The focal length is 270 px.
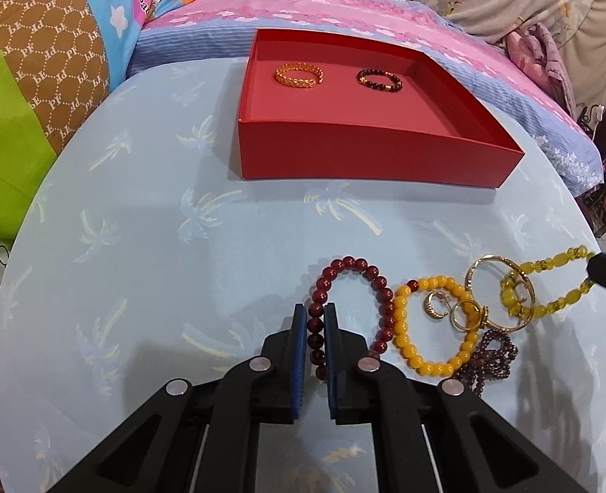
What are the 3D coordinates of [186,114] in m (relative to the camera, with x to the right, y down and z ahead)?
(-0.113, -0.125, 0.222)

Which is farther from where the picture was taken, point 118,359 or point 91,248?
point 91,248

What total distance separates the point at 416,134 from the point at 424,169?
3.8 centimetres

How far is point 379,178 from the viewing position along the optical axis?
0.19 metres

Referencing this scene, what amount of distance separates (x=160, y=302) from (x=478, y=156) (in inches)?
9.58

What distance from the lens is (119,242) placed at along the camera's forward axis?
14.7 cm

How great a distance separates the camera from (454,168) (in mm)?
188

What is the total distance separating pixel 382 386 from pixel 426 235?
136 millimetres

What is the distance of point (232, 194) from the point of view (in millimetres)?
175

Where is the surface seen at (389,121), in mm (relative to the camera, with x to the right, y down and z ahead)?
(87, -127, 247)

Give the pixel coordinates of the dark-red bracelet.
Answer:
[351,264]

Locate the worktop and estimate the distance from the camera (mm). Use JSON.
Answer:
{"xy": [137, 264], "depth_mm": 142}

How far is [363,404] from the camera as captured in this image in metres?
0.06

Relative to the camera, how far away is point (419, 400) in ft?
0.21

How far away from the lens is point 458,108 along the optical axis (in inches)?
9.87

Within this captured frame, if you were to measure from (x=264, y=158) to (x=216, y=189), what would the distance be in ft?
0.13

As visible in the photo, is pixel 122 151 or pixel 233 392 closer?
pixel 233 392

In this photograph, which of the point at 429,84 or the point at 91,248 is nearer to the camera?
the point at 91,248

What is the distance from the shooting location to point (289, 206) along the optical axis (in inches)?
6.89

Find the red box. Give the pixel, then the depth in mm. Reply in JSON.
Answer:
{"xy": [371, 161], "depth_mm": 178}
